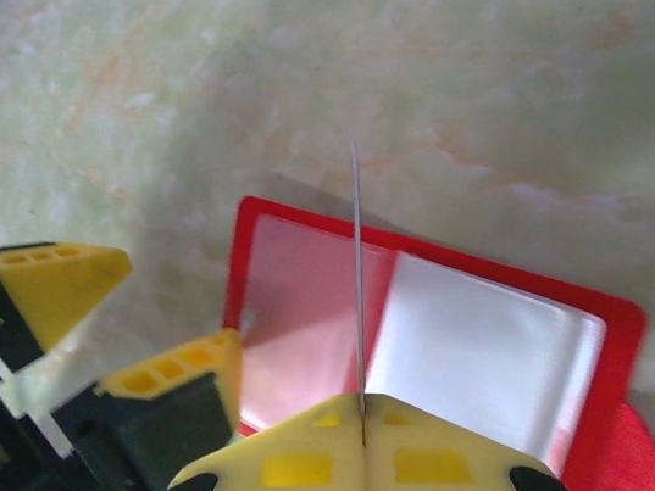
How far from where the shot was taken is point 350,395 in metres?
0.090

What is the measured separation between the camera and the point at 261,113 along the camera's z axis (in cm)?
23.1

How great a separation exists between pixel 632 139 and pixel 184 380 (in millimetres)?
169

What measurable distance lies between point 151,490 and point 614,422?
6.06 inches

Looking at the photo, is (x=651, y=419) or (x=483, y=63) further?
(x=483, y=63)

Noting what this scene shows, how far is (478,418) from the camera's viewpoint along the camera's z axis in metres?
0.165

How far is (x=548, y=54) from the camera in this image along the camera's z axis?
0.507 feet

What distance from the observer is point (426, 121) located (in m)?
0.181

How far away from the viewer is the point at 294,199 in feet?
0.717

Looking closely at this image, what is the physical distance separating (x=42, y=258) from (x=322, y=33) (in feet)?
0.583

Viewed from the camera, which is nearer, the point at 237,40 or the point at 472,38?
the point at 472,38

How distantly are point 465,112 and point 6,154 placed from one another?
0.380 m

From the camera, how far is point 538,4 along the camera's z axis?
157mm

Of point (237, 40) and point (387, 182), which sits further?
point (237, 40)

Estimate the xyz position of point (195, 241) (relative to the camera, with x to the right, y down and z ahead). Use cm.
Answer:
(-6.9, -0.2, 25.6)

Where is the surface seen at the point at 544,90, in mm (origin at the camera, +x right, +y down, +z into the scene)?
(74, -53, 155)

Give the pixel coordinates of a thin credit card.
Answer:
(357, 269)

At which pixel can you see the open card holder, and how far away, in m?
(486, 355), 0.164 m

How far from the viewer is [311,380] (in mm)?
209
